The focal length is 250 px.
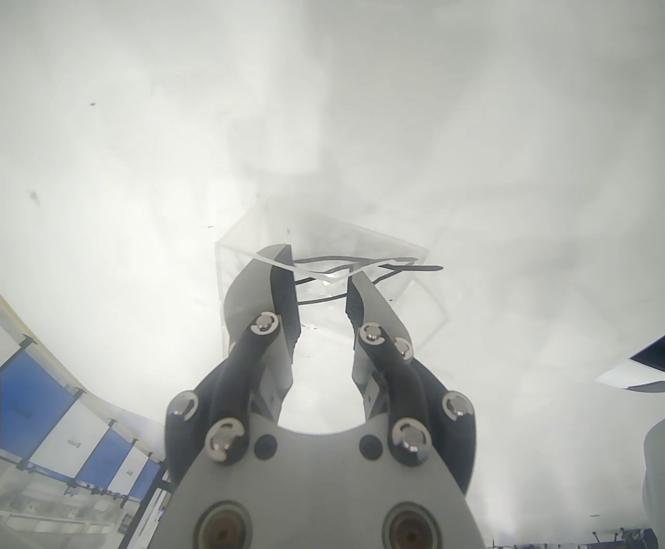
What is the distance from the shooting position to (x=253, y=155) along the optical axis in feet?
0.367

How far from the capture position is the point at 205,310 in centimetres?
19.8

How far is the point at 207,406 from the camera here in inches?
2.75

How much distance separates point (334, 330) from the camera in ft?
0.591

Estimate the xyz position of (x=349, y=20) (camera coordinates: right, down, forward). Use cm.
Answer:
(0.9, -8.3, 7.6)

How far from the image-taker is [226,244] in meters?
0.149

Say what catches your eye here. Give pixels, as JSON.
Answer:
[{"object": "small clear box", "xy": [312, 229]}]

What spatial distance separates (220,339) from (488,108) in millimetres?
236

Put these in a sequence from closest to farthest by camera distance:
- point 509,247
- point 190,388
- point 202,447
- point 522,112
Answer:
point 202,447
point 522,112
point 509,247
point 190,388

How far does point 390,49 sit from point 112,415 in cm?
520.5

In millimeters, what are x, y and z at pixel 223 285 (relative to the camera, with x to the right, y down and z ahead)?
(-70, 8, 174)

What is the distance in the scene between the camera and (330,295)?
0.158 m

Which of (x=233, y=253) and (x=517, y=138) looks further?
(x=233, y=253)

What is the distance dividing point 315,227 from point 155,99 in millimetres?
92

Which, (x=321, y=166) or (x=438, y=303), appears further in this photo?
(x=438, y=303)

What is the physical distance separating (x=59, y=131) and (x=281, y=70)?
0.434ft

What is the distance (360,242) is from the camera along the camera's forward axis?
0.129 metres

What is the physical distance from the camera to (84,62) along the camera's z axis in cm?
9.8
